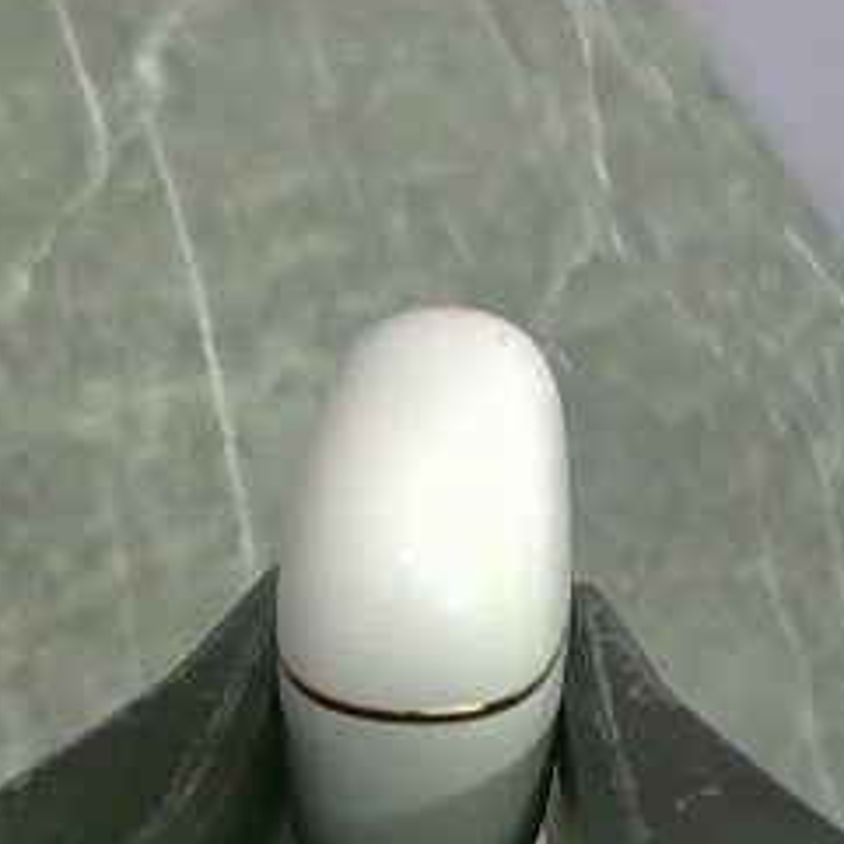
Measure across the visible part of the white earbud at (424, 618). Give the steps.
True span: about 2.2 cm
Edge pixels: (278, 618), (565, 618)
Apparent span = 565 - 278 = 287 px
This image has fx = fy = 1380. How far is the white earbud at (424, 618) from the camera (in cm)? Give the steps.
Depth = focal length * true span / apparent span = 1380 * 2.2 / 287 = 10.6 cm
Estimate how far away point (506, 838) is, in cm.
11.2
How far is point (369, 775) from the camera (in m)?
0.105
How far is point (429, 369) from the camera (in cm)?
11.9
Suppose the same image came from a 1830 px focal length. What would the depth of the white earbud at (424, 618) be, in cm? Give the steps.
Depth = focal length * true span / apparent span = 1830 * 2.2 / 287 = 14.0 cm
